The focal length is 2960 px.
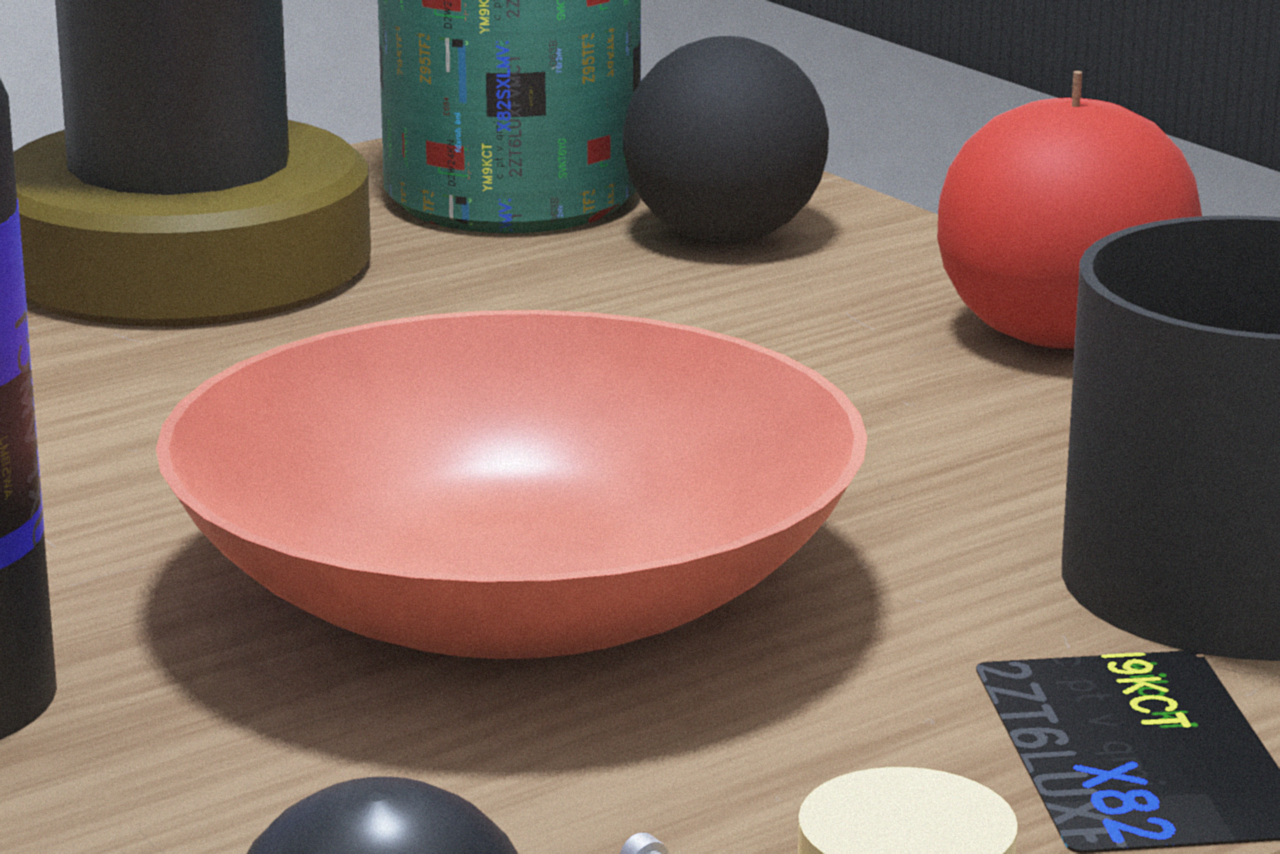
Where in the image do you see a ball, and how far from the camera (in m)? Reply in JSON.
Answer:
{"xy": [726, 139], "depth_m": 0.925}

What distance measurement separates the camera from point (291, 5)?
4793 millimetres

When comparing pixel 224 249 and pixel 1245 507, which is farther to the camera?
pixel 224 249

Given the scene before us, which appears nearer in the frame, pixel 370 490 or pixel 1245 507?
pixel 1245 507

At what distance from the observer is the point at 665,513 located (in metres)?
0.75

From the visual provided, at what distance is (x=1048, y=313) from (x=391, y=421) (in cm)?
20.0

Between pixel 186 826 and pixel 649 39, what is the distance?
4.04m

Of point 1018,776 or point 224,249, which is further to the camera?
point 224,249

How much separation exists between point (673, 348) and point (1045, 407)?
122 mm

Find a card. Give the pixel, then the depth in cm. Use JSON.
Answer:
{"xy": [1137, 750], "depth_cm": 64.5}

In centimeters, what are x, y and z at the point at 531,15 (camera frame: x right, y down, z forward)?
(-3.5, -13.1, 94.2)

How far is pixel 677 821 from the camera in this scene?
61.8 centimetres

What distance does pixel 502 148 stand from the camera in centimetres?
95.8

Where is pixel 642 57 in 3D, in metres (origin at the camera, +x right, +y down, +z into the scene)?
(0.004, -0.562, 4.501)

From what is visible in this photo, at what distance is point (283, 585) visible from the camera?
659 millimetres

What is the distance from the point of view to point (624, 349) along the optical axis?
77.9 centimetres

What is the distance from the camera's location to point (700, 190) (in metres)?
0.93

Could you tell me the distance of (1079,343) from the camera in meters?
0.70

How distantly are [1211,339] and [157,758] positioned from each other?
9.88 inches
